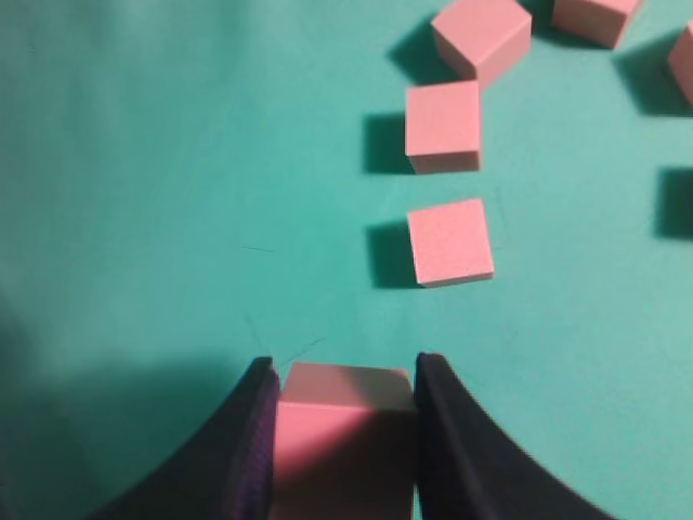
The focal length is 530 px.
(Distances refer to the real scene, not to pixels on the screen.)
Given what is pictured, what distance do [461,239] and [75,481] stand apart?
0.752 ft

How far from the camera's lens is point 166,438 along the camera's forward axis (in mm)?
264

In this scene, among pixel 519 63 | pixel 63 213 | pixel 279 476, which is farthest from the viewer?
pixel 63 213

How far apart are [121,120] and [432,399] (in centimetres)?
28.0

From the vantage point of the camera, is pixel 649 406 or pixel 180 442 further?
pixel 180 442

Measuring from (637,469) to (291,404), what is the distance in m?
0.175

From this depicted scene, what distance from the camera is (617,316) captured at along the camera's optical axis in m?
0.223

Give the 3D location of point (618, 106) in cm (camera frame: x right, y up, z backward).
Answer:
(12.0, 5.9, -23.8)

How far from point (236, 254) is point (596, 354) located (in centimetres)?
17.4

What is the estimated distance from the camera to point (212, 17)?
313 millimetres

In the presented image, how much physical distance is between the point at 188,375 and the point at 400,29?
0.206 metres

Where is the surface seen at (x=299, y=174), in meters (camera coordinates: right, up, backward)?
(-0.026, 0.034, -0.274)

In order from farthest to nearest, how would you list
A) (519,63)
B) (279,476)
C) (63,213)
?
1. (63,213)
2. (519,63)
3. (279,476)

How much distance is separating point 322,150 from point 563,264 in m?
0.128

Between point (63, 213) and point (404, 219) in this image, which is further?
point (63, 213)

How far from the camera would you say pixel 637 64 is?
0.239 m

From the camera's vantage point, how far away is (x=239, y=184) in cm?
28.1

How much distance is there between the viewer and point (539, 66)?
0.251m

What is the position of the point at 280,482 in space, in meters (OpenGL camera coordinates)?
(-0.013, -0.047, -0.103)

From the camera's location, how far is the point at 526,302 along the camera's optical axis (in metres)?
0.233

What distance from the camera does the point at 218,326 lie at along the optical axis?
0.883ft

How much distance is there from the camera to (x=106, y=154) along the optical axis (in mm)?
311

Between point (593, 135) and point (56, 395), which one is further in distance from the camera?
point (56, 395)
